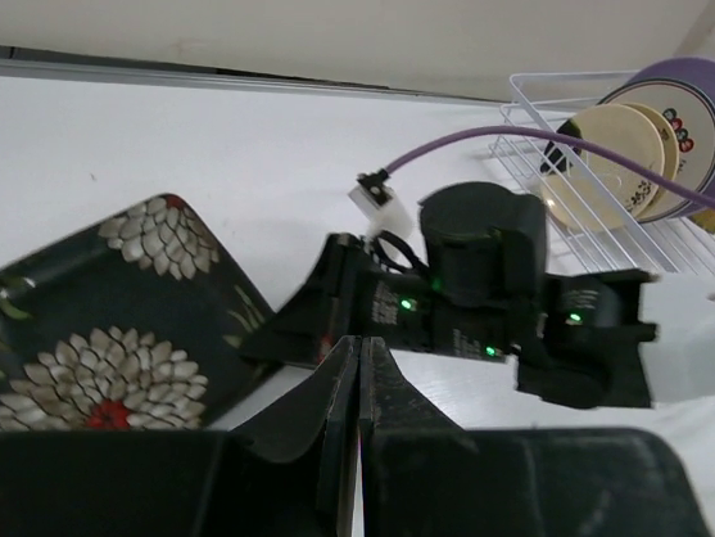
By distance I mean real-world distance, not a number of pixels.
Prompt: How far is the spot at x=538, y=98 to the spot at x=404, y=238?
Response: 22.5 in.

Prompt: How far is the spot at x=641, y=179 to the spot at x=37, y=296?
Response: 24.0 in.

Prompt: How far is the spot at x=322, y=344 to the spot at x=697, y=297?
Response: 9.0 in.

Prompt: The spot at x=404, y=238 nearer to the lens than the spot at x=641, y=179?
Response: Yes.

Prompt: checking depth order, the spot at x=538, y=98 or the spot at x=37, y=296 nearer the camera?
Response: The spot at x=37, y=296.

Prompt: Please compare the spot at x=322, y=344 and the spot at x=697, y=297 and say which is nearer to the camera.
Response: The spot at x=697, y=297.

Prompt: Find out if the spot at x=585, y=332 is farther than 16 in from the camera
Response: No.

